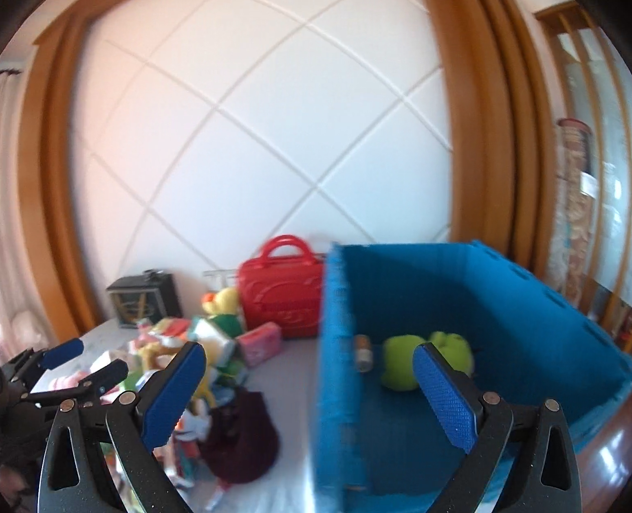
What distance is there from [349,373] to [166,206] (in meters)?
0.81

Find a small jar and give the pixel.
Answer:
(362, 353)

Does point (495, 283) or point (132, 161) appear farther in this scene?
point (132, 161)

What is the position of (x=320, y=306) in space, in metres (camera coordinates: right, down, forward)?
(0.013, 0.139, 0.688)

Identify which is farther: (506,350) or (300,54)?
(300,54)

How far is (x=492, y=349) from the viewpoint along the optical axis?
0.44 m

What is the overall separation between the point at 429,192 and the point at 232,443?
2.882 ft

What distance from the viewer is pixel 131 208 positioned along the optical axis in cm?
73.8

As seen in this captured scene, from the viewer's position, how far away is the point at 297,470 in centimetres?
33.0

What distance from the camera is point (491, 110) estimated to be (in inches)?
21.22

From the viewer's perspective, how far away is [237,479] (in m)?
0.29

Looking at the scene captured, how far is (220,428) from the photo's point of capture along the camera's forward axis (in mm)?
371

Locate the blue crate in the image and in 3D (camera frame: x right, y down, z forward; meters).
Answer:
(498, 286), at (0.413, 0.060, 0.456)

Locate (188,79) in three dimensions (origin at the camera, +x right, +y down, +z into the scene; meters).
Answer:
(-0.420, -0.609, 0.613)

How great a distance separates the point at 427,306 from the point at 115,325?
1.16m

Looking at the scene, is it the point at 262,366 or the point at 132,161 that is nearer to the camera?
the point at 262,366

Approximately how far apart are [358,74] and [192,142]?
22.60 inches

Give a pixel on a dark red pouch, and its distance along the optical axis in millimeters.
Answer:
(243, 444), 339 millimeters

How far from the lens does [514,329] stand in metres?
0.38

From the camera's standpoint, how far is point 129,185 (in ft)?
2.33
